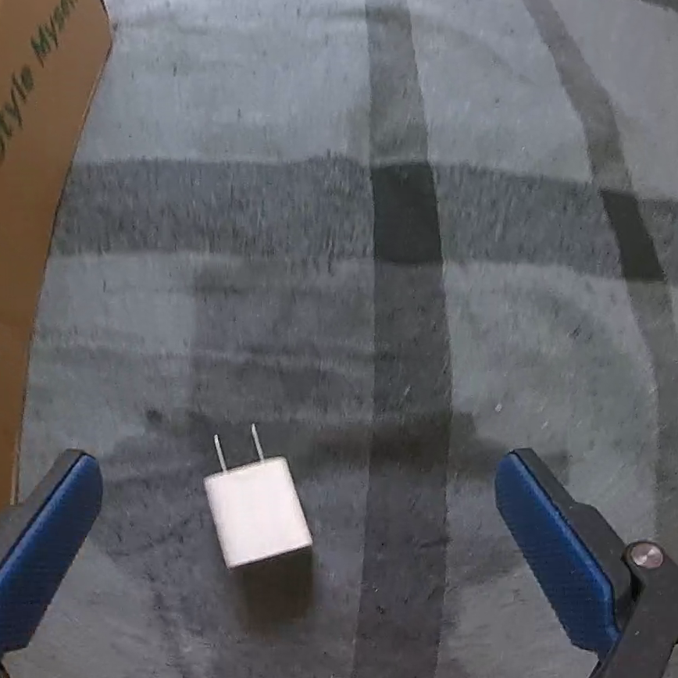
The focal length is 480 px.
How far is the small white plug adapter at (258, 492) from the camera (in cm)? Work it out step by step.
True size ≈ 2.7 cm
Edges: (209, 507), (293, 482)
Apparent size = √((293 − 209)² + (507 − 482)²) = 88 px
Distance from the camera = focal length × true size ÷ apparent size = 480 × 2.7 ÷ 88 = 14.7 cm
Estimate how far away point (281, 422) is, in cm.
16.5
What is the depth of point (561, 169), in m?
0.204
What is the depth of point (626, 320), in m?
0.171
